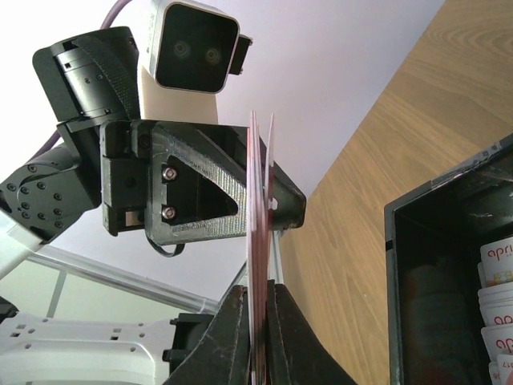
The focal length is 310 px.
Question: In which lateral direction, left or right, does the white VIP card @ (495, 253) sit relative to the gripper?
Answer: right

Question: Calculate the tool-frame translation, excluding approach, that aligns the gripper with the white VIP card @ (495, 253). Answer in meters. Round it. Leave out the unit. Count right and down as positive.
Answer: (0.16, 0.06)

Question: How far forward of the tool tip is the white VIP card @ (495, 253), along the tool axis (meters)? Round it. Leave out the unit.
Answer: 0.10

